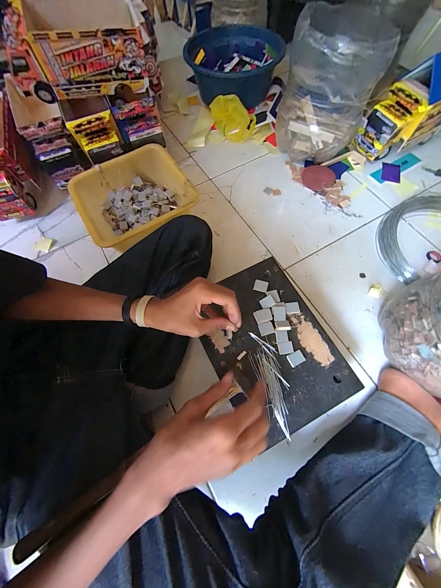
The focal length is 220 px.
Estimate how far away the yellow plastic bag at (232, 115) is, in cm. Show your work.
Endpoints: (214, 99), (249, 138)
True size ≈ 18.3 cm
Size in pixels = √((249 − 214)² + (138 − 99)²) = 52 px
Depth = focal length × true size / size in pixels = 220 × 18.3 / 52 = 77.4 cm
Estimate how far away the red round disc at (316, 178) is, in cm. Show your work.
Endpoints: (301, 178), (335, 178)
True size ≈ 10.7 cm
Size in pixels = 335 − 301 = 34 px
Depth = focal length × true size / size in pixels = 220 × 10.7 / 34 = 69.2 cm
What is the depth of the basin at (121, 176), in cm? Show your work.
Endpoints: (83, 224), (179, 166)
True size ≈ 30.9 cm
Size in pixels = √((179 − 83)² + (224 − 166)²) = 112 px
Depth = focal length × true size / size in pixels = 220 × 30.9 / 112 = 60.7 cm
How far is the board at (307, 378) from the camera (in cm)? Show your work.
Endpoints: (220, 281), (317, 419)
True size ≈ 29.0 cm
Size in pixels = √((317 − 220)² + (419 − 281)²) = 169 px
Depth = focal length × true size / size in pixels = 220 × 29.0 / 169 = 37.8 cm
